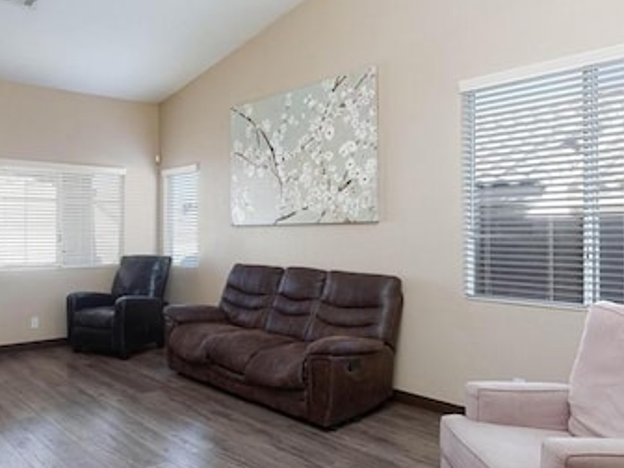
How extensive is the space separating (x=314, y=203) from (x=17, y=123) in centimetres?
327

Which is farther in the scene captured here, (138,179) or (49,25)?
(138,179)

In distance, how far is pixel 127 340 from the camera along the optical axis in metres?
4.94

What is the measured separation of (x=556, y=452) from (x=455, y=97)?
2494 millimetres

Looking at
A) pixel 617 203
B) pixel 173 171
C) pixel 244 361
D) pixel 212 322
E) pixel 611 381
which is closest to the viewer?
pixel 611 381

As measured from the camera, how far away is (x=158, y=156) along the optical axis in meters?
6.26

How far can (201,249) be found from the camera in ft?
18.6

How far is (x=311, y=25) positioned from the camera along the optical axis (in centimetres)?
455

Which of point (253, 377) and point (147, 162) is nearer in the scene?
point (253, 377)

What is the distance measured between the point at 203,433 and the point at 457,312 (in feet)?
6.13

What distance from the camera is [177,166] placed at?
5973 mm

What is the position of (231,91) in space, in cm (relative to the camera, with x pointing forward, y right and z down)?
(528, -85, -146)

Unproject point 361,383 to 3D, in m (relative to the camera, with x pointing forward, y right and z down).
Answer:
(3.54, 0.31, 1.00)

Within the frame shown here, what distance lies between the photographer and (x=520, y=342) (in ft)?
11.2

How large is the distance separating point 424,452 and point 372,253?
1506mm

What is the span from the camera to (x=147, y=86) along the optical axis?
18.6ft

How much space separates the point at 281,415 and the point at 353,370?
608 millimetres

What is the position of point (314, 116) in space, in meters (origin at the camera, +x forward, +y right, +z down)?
(4.46, 0.00, -1.00)

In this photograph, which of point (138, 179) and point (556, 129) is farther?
point (138, 179)

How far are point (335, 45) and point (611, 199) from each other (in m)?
2.36

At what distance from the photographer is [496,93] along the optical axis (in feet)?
11.6

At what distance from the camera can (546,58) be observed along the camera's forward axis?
3306 mm

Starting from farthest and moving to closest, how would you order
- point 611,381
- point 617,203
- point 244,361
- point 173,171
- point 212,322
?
point 173,171 > point 212,322 > point 244,361 > point 617,203 > point 611,381
